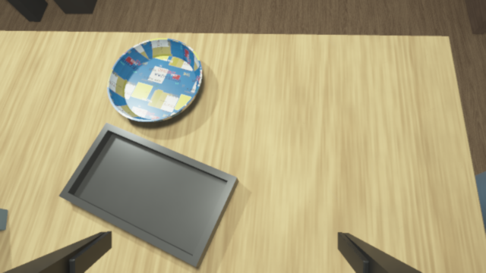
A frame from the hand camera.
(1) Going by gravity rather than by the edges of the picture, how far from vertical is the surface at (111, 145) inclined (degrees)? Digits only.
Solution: 89
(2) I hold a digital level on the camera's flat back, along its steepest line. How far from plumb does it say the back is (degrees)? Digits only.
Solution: 67
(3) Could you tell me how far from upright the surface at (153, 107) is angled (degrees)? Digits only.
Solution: 90
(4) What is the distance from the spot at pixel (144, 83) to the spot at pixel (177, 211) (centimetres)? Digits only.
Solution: 18.8
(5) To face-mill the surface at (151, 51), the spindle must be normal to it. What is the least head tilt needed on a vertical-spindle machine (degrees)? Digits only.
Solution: 60
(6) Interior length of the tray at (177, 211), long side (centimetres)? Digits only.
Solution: 16.9
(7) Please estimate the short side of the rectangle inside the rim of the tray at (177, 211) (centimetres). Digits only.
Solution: 8.6
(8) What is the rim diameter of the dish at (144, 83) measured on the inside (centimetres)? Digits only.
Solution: 12.3
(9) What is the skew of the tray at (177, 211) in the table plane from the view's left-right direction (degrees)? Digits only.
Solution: 24
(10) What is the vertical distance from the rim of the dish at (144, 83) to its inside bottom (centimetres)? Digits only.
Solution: 2.3
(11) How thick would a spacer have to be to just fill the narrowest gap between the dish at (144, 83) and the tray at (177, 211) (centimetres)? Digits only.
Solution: 1.6
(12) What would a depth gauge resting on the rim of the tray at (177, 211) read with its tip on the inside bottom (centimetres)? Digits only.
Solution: 1.2
